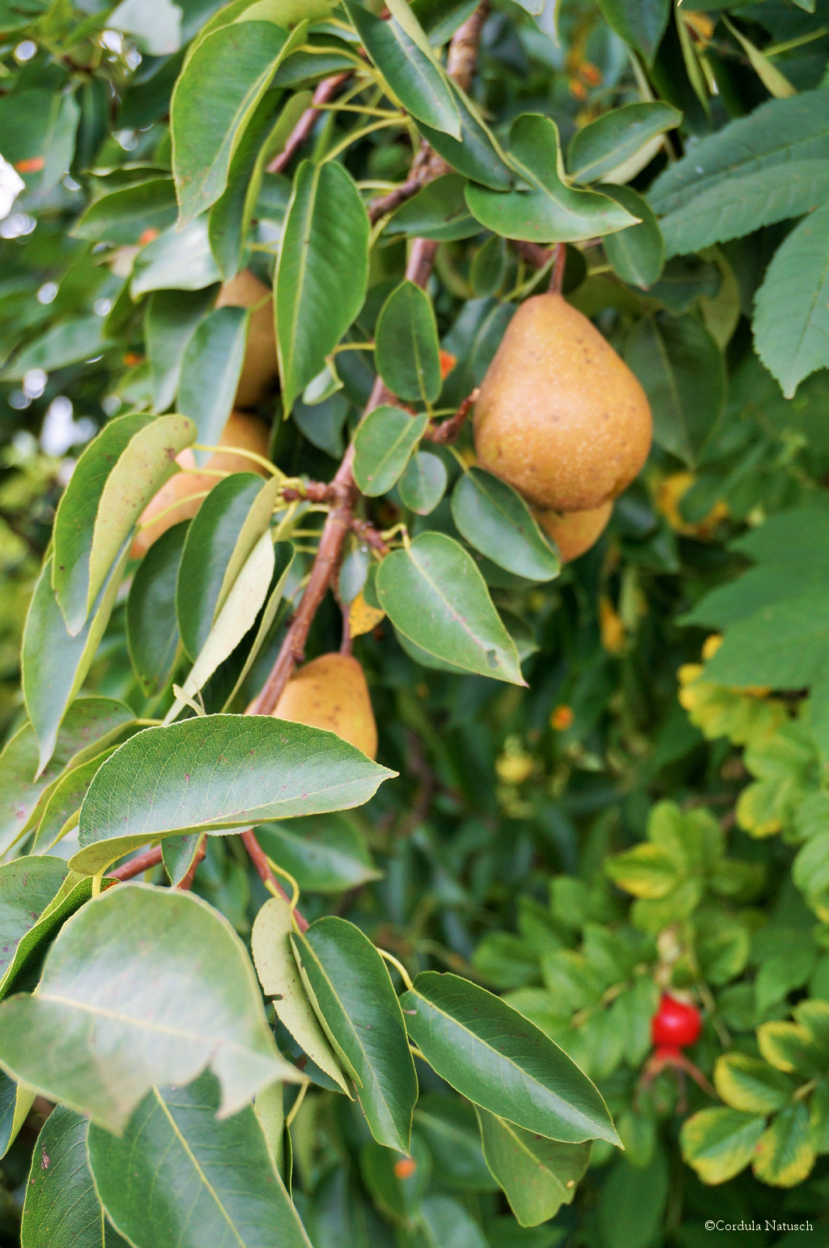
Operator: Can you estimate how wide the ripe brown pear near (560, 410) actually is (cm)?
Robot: 6.3 cm
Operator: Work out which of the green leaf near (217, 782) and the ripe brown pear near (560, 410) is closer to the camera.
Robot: the green leaf
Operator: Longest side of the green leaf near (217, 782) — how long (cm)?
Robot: 8.6 cm
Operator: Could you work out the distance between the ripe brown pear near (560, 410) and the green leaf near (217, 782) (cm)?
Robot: 18.9 cm
